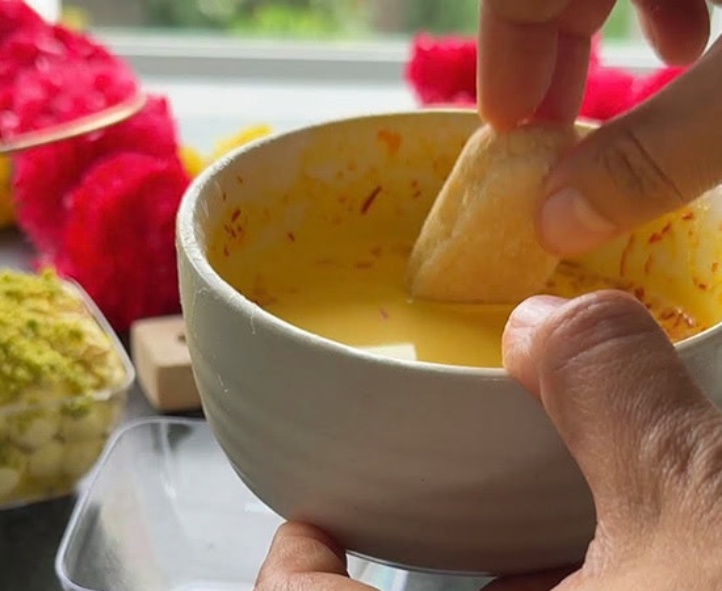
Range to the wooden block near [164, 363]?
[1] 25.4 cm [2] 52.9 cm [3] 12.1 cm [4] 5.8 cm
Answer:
2
